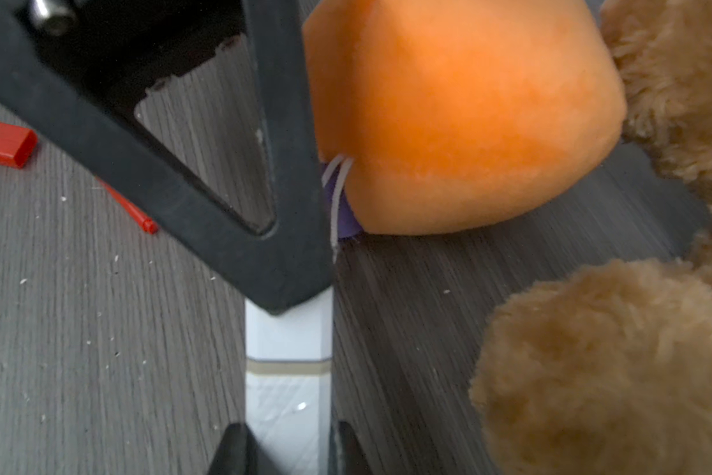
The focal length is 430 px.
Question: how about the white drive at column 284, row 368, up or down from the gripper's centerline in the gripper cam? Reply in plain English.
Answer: Should be up.

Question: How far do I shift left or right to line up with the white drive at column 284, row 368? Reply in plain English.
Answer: Close to 2 mm left.

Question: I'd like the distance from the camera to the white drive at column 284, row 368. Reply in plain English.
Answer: 89 mm or so.

